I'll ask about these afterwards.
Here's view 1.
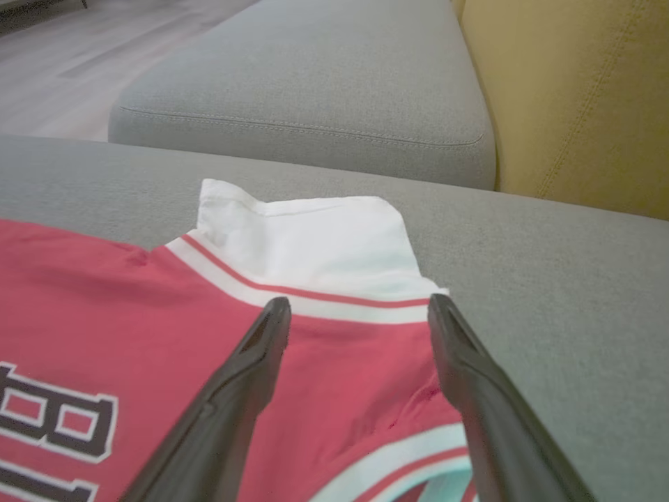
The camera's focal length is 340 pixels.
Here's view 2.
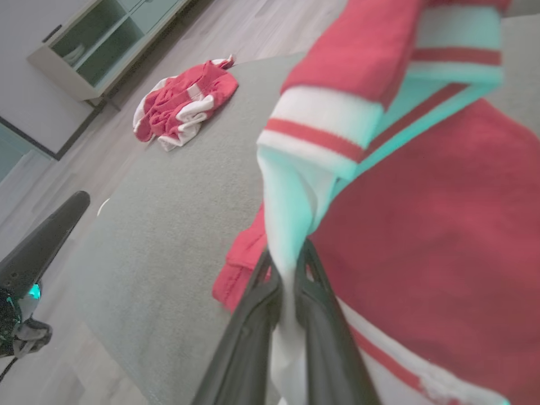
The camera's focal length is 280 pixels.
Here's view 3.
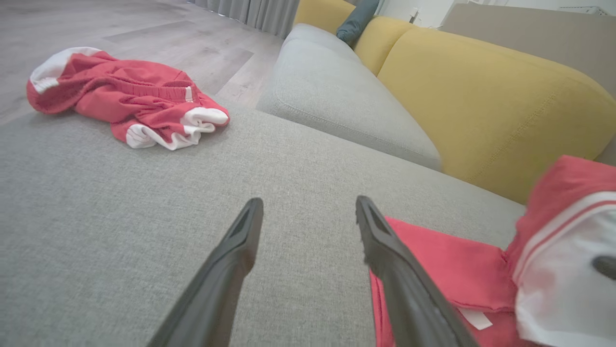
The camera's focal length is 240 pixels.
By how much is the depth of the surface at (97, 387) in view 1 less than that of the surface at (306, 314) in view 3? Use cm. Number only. 2.3
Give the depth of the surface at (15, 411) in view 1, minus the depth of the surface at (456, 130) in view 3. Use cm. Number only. -59.8
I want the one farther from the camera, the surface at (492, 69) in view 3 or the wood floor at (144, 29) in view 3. wood floor at (144, 29) in view 3
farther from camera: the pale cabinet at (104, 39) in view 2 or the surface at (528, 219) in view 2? pale cabinet at (104, 39) in view 2
